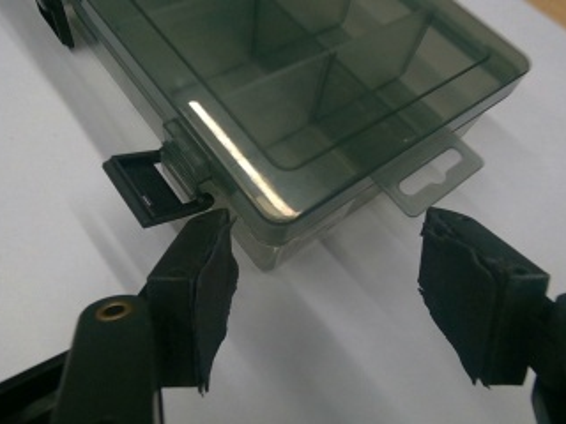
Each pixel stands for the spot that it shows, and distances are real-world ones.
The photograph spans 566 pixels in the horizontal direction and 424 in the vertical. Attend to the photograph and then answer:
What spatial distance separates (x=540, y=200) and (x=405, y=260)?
8.2 cm

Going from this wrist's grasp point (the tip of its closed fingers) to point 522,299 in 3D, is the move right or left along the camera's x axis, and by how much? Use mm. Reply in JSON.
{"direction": "right", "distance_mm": 32}

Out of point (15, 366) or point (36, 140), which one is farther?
point (36, 140)

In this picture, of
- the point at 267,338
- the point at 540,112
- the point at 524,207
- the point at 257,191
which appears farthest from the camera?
the point at 540,112

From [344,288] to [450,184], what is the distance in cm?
5.4

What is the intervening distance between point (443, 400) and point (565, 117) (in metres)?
0.18

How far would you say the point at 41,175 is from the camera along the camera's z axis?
0.15m

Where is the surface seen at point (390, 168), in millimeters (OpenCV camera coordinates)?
(35, -14, 125)

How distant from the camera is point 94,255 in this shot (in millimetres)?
140

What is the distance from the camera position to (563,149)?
19.9cm

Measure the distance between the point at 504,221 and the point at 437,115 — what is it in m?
0.07

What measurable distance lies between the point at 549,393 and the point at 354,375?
0.246 ft

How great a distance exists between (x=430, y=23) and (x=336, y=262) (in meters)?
0.11

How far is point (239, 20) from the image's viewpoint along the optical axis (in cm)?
15.8

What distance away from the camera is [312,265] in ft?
0.49

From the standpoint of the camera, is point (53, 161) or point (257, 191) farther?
point (53, 161)

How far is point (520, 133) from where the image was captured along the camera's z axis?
0.658ft

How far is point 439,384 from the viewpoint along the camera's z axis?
13.4cm

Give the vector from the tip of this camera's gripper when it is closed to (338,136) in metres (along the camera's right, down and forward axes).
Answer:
(0.007, -0.031, 0.013)

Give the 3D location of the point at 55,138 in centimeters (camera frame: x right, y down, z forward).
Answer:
(-9.4, -3.1, 16.1)

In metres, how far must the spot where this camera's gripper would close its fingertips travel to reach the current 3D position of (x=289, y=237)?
0.01

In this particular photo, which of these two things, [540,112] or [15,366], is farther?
[540,112]

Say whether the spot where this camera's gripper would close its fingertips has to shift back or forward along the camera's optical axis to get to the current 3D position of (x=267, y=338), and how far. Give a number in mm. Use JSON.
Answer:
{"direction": "forward", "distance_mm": 22}

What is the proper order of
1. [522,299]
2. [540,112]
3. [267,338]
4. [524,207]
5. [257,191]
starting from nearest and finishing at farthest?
[522,299] < [257,191] < [267,338] < [524,207] < [540,112]

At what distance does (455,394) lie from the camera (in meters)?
0.13

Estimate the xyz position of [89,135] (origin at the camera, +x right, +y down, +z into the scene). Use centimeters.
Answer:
(-8.2, -3.3, 16.5)

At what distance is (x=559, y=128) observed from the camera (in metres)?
0.21
